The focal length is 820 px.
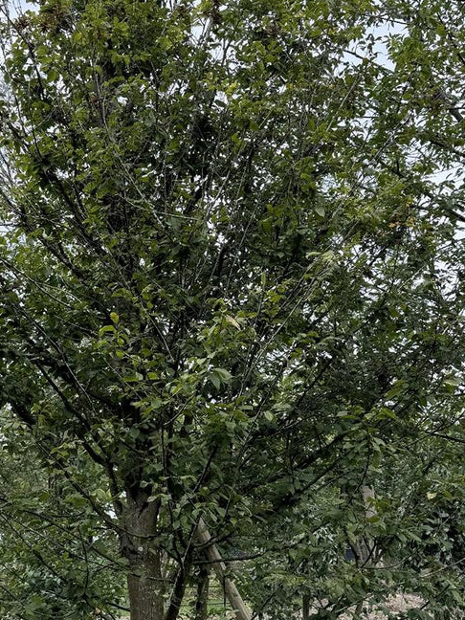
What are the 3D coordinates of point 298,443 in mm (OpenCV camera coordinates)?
(253, 516, 3174)

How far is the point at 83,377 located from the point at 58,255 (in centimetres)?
54

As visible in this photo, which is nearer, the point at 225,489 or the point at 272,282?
the point at 225,489

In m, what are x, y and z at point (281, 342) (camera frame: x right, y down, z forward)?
(0.18, 0.12, 3.06)

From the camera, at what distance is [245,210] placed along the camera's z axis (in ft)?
10.8

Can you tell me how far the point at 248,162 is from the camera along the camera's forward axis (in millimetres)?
3264

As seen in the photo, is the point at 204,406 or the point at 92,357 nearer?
the point at 204,406

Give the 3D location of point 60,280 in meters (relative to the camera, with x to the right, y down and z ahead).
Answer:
(-0.71, -0.12, 3.33)

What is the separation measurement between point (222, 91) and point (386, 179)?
732mm

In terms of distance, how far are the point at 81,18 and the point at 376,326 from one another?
1611 millimetres

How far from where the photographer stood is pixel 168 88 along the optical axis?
344cm

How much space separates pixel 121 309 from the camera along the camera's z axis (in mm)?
3222

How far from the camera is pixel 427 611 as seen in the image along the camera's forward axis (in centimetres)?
308

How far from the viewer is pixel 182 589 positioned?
9.24 feet

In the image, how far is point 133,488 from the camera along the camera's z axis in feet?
10.8

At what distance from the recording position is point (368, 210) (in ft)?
9.00

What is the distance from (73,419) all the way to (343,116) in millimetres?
1598

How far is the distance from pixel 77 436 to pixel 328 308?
3.60ft

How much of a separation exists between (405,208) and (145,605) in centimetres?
187

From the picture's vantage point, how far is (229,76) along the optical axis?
333 cm

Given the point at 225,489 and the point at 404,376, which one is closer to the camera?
the point at 225,489
